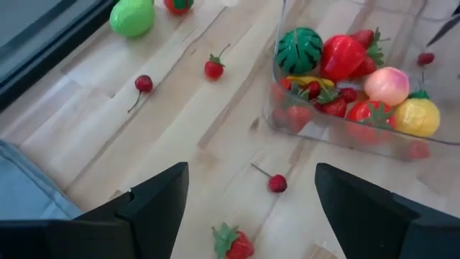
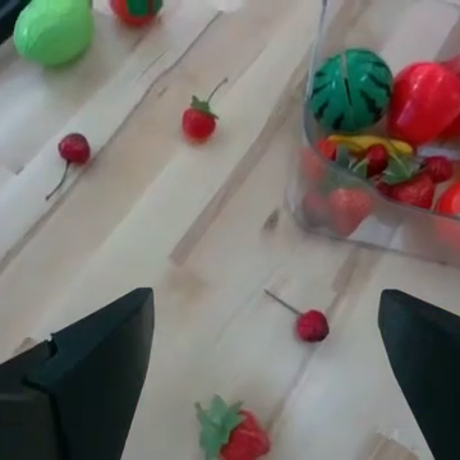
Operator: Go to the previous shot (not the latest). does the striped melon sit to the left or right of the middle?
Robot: right
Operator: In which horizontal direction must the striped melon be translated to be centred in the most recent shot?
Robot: left
